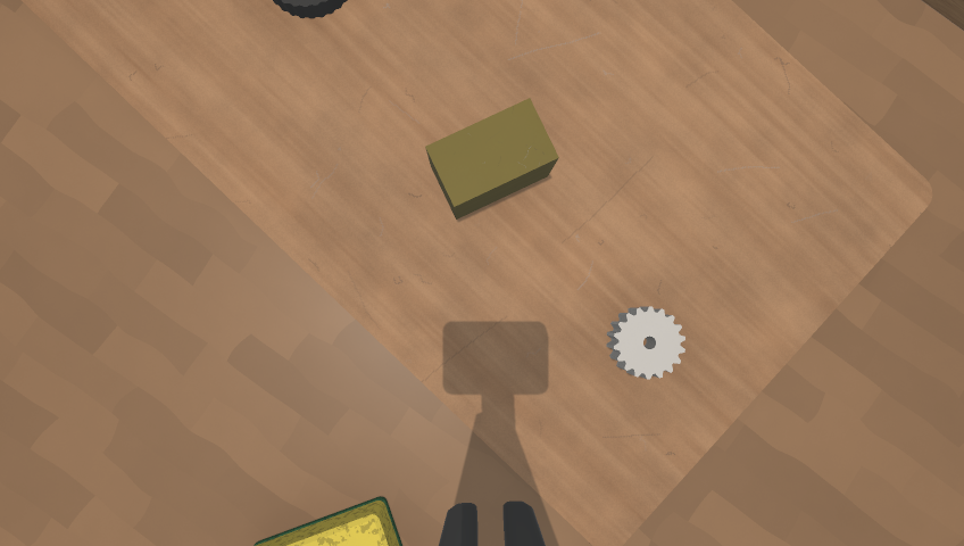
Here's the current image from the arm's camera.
How far ahead of your fingertips is the gear, counting only the way the gripper faces?
17.5 centimeters
In the end effector frame, what up/down move lines me up with the block @ (492, 158)?
0.6 centimeters up
If I'm looking through this camera, how far away is the block @ (492, 158)?
28.6 centimeters
Side offset from my fingertips to the gear?
9.0 centimeters right
Which of the point at (458, 288) and the point at (139, 13) is closer to the fingertips?
the point at (458, 288)
